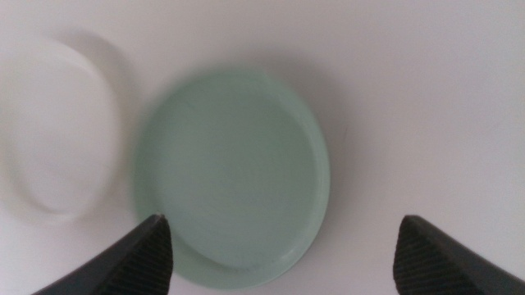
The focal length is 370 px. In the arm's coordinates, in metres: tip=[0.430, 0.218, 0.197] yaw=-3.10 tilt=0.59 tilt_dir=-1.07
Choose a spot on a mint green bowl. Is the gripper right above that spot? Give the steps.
Mint green bowl: pixel (232, 167)
Spot straight below the gripper: (338, 228)
Error right in the picture ≈ -0.087 m
Error up in the picture ≈ 0.052 m
Picture right, in the arm's axes = (cos(yaw), sin(yaw)) = (cos(-3.10), sin(-3.10)) = (-0.999, -0.042)
Picture up, in the arm's axes = (-sin(yaw), cos(yaw)) = (0.042, -0.999)
Move = error right · picture right + error up · picture up = -0.087 · (-0.999, -0.042) + 0.052 · (0.042, -0.999) = (0.089, -0.048) m
Goal = tip + move = (0.430, 0.218) + (0.089, -0.048) = (0.519, 0.170) m
Distance to move = √(0.089² + (-0.048)²) = 0.101 m
Lined up (within 0.02 m)? 0.101 ≥ 0.02, so no
